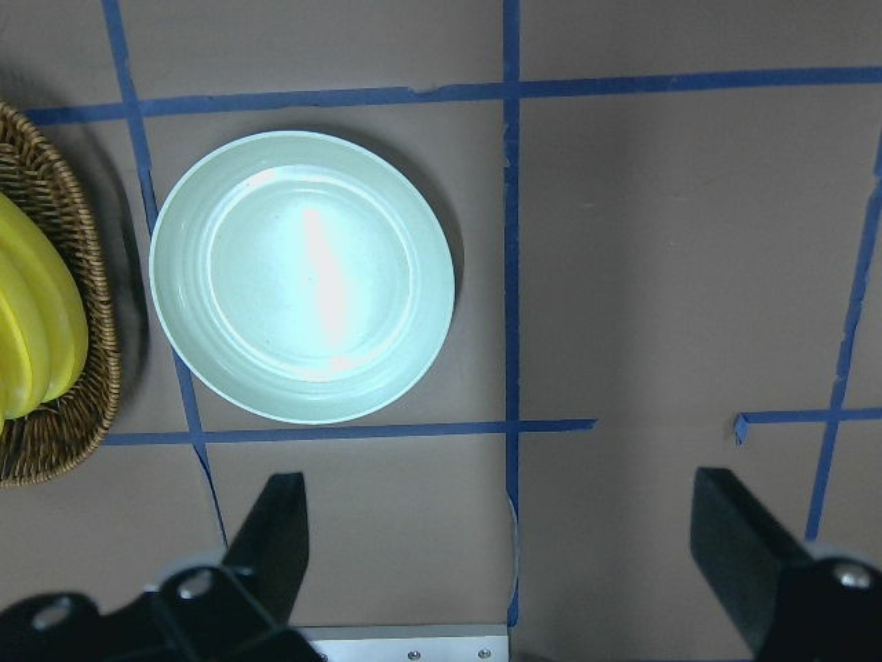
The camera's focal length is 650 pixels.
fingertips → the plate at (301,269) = 0.307 m
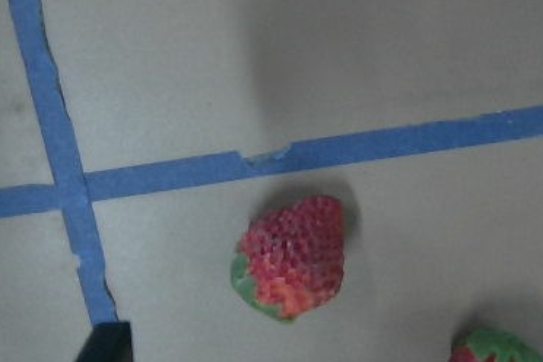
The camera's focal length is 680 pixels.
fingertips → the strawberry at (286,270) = 0.031 m
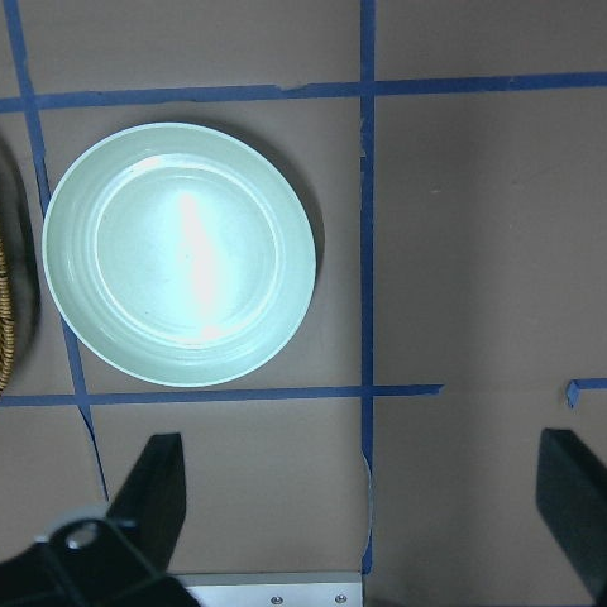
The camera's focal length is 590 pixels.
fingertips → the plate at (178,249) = 0.317 m
